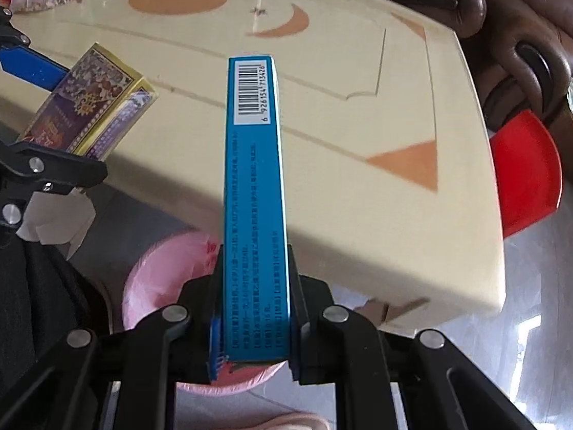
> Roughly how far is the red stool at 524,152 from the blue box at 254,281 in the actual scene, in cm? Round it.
Around 70 cm
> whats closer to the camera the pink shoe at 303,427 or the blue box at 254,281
The blue box
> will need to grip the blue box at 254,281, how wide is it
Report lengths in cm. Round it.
Around 2 cm
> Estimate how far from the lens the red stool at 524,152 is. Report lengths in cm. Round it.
Around 48 cm
